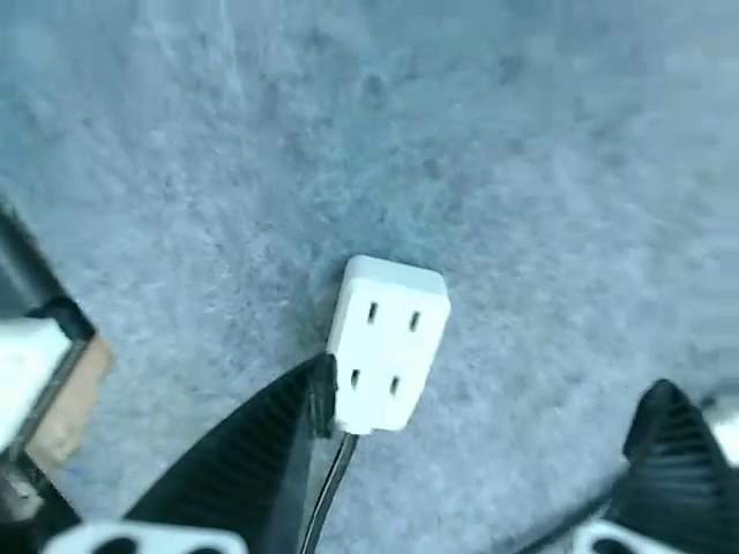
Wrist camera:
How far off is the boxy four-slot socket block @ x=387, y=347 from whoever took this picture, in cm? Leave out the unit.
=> 14.6
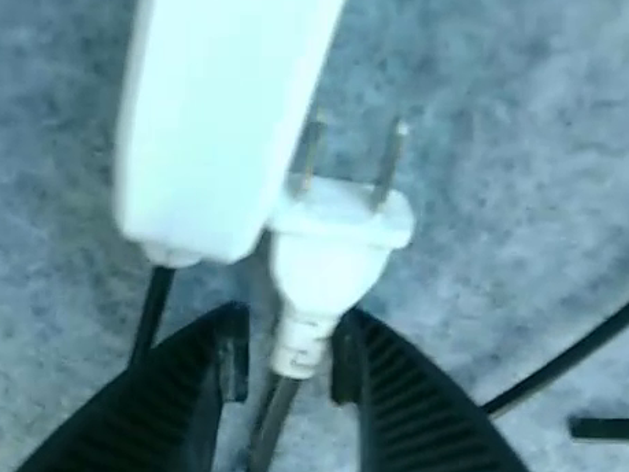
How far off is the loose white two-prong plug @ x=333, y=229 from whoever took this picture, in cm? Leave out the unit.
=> 9.6
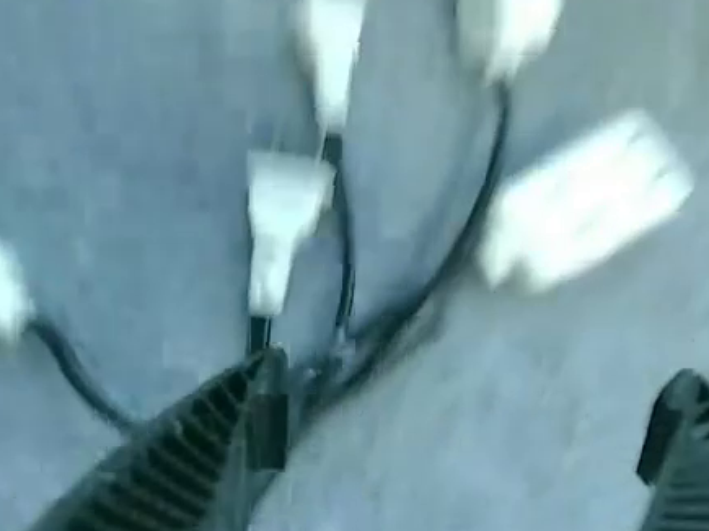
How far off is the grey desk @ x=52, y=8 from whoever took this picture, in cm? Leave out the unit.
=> 22.9
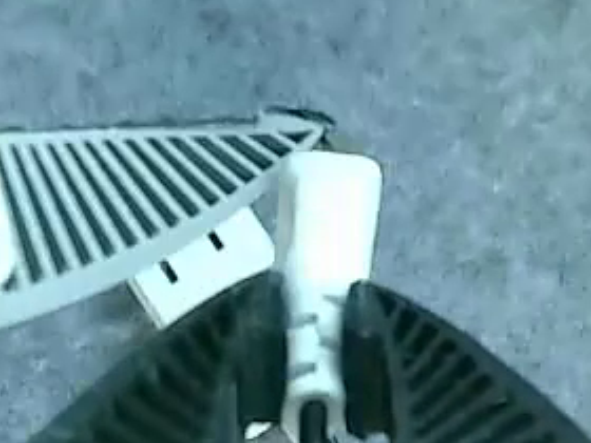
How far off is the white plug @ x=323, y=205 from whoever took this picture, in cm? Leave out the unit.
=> 13.8
